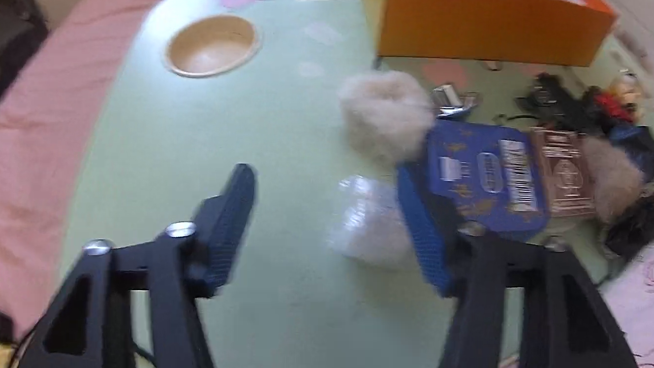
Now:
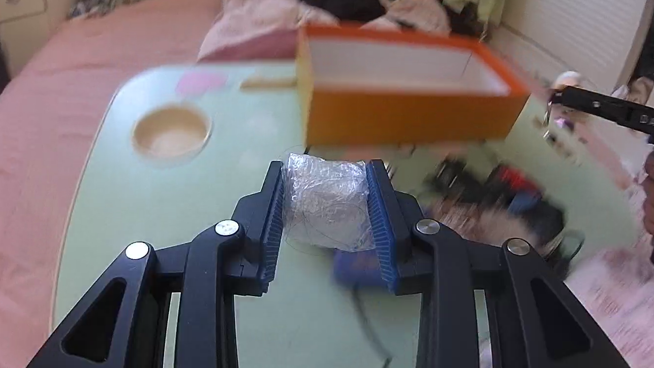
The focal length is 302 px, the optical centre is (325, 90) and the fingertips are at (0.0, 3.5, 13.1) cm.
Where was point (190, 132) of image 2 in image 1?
[236, 42]
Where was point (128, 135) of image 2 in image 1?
[161, 52]
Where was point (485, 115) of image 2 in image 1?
[572, 31]
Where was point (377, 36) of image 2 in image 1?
out of view
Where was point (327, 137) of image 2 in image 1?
[403, 42]
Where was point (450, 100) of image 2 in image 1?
[543, 6]
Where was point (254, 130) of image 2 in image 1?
[313, 38]
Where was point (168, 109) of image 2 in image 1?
[210, 20]
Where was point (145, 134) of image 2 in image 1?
[182, 49]
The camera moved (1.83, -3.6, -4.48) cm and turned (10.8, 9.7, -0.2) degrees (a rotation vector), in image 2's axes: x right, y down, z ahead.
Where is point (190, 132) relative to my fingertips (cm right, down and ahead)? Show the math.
In image 1: (236, 42)
Lens distortion: too large to triangulate
Estimated depth ≈ 26.9 cm
Right of the camera ≈ -13.1 cm
Down from the camera ≈ 4.0 cm
From the fingertips = (right, down, depth) - fingertips = (-13.1, 4.0, 26.9) - (0.0, 3.5, 13.1) = (-13.1, 0.5, 13.8) cm
Between the fingers? no
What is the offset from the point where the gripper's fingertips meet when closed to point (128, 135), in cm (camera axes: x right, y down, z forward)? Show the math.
In image 1: (161, 52)
Lens distortion: too large to triangulate
Estimated depth ≈ 24.6 cm
Right of the camera ≈ -19.2 cm
Down from the camera ≈ 4.3 cm
From the fingertips = (right, down, depth) - fingertips = (-19.2, 4.3, 24.6) - (0.0, 3.5, 13.1) = (-19.2, 0.8, 11.5) cm
Between the fingers? no
